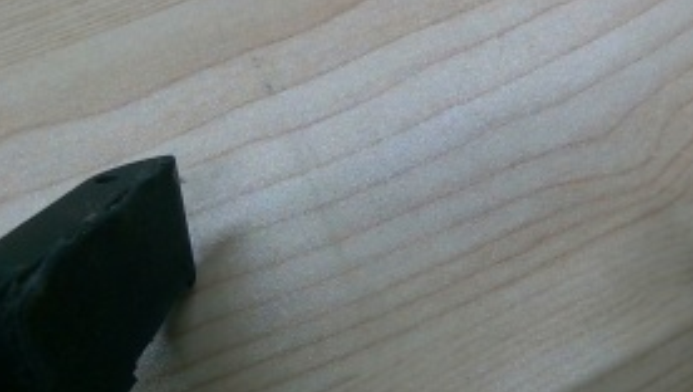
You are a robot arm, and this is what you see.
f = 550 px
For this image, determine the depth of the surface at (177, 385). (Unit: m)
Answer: 0.096
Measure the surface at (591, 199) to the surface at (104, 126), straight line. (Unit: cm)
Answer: 9.7
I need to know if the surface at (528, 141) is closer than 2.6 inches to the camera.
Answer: no
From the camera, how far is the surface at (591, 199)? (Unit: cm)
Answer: 9.9
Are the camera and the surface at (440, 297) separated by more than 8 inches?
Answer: no
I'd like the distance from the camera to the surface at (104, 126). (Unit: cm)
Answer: 11.5
